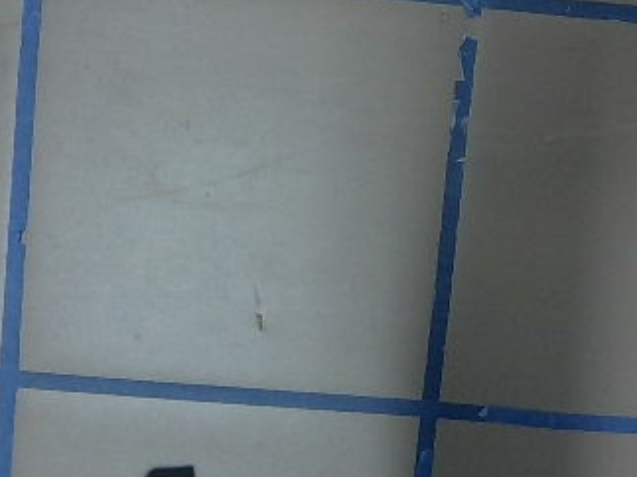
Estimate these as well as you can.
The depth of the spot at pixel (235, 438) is 0.54 metres.
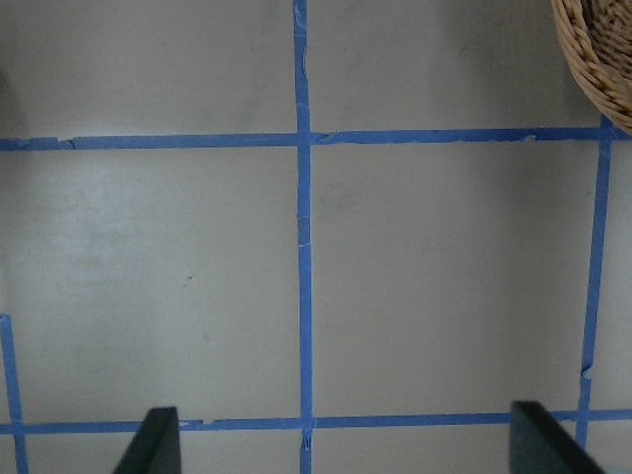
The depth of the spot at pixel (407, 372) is 0.46 metres.
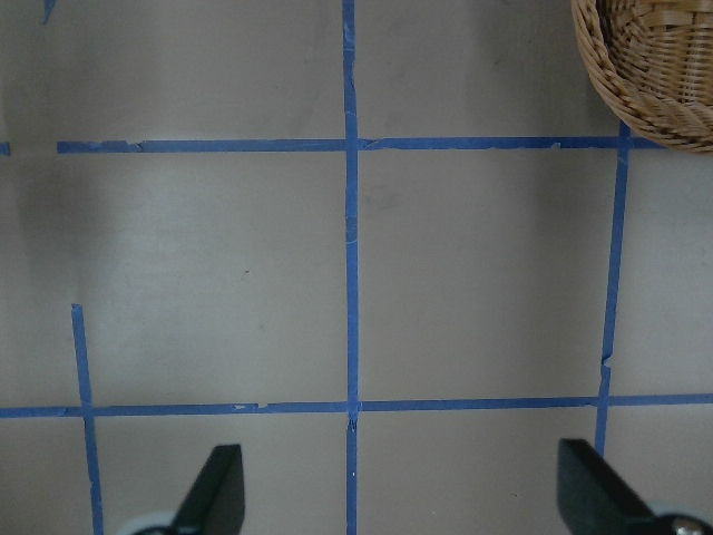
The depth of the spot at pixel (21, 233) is 0.45 metres.
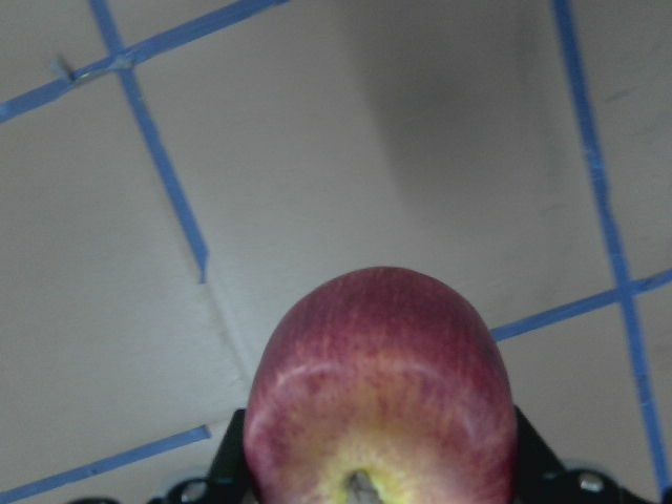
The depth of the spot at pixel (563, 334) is 0.32 metres.
